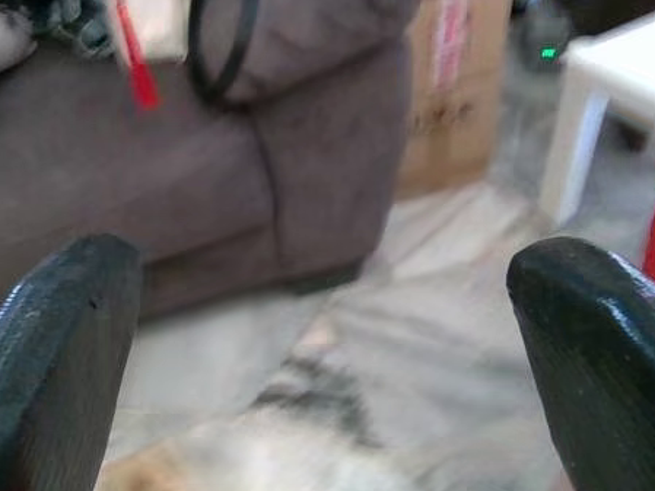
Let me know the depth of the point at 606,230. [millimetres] 1026 millimetres.
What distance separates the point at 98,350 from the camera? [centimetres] 7.6 centimetres.
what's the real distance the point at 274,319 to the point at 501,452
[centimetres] 38.1 centimetres.
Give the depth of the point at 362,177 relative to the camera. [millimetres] 828 millimetres.
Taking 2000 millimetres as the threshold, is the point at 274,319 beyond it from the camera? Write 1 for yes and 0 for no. 0
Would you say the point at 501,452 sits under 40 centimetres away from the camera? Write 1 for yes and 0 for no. 0
